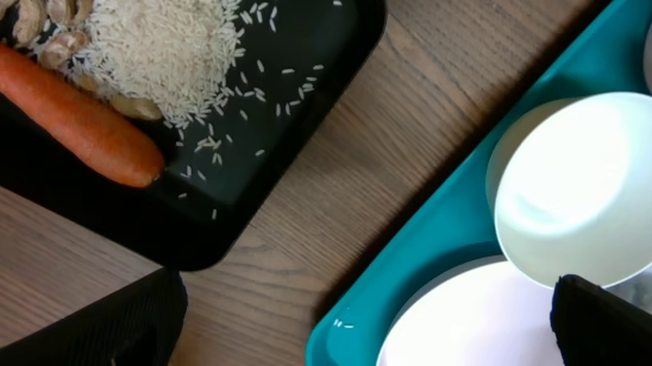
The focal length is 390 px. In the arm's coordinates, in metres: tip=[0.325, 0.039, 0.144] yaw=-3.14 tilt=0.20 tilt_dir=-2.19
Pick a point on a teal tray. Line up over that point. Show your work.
Teal tray: at (464, 210)
Where the gripper would land: (340, 136)
Gap right in the image ~ 0.083 m
Gap up in the image ~ -0.052 m
Image right, in the arm's axes = (cos(yaw), sin(yaw)) = (cos(-3.14), sin(-3.14)) = (-1.000, -0.002)
Image up, in the arm's axes = (-sin(yaw), cos(yaw)) = (0.002, -1.000)
Move = gap right * image right + gap up * image up = 0.083 * (-1.000, -0.002) + (-0.052) * (0.002, -1.000) = (-0.083, 0.052) m
New position = tip + move = (0.325, 0.039) + (-0.083, 0.052) = (0.242, 0.091) m
Length of the move = sqrt((-0.083)**2 + 0.052**2) = 0.098 m
Lined up to begin with (within 0.02 m)? 0.098 >= 0.02, so no
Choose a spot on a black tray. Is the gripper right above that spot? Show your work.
Black tray: at (309, 45)
Where the gripper would land: (340, 136)
Gap right in the image ~ -0.017 m
Gap up in the image ~ 0.054 m
Image right, in the arm's axes = (cos(yaw), sin(yaw)) = (cos(-3.14), sin(-3.14)) = (-1.000, -0.002)
Image up, in the arm's axes = (-sin(yaw), cos(yaw)) = (0.002, -1.000)
Move = gap right * image right + gap up * image up = -0.017 * (-1.000, -0.002) + 0.054 * (0.002, -1.000) = (0.017, -0.054) m
New position = tip + move = (0.325, 0.039) + (0.017, -0.054) = (0.342, -0.015) m
Length of the move = sqrt(0.017**2 + (-0.054)**2) = 0.057 m
Lined up (within 0.02 m)? 0.057 >= 0.02, so no
